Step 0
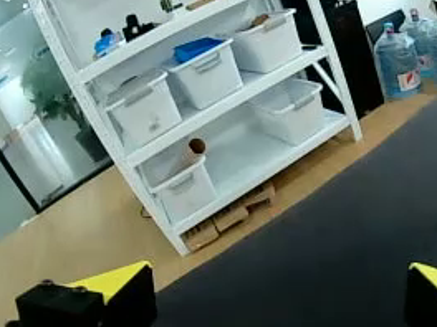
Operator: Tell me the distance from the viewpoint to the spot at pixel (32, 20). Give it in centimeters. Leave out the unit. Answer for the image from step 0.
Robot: 235
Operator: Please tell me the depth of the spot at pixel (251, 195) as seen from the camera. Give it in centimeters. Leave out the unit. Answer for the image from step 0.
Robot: 169
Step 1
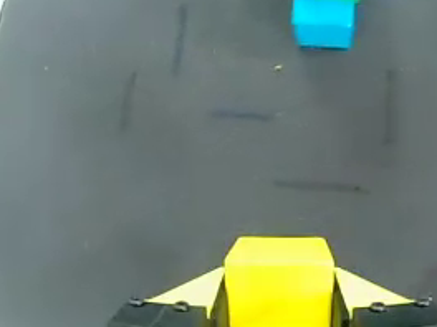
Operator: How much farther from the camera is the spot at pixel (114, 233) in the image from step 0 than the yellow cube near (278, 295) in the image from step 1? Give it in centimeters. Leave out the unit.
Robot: 194
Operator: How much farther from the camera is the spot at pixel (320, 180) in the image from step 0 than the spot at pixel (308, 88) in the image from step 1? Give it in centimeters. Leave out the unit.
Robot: 145
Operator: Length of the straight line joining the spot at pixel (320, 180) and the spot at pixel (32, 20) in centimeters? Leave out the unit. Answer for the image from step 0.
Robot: 246
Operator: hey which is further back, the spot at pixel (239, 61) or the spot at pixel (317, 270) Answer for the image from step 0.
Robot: spot at pixel (239, 61)
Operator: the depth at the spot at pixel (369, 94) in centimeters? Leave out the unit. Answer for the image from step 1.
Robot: 18
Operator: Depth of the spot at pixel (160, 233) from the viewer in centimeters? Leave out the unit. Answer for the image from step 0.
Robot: 187
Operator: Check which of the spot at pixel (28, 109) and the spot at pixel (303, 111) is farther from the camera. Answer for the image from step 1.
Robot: spot at pixel (28, 109)
